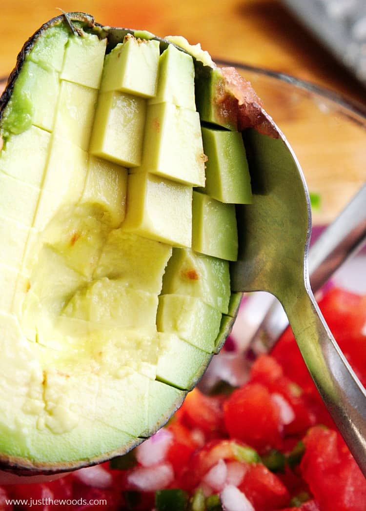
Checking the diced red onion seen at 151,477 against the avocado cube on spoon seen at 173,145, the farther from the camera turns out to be the diced red onion.
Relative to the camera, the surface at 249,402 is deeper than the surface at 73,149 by 60 mm.
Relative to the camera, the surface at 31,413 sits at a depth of 129 mm.
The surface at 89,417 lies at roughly 133 mm from the camera.
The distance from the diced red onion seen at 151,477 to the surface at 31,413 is 59 mm.
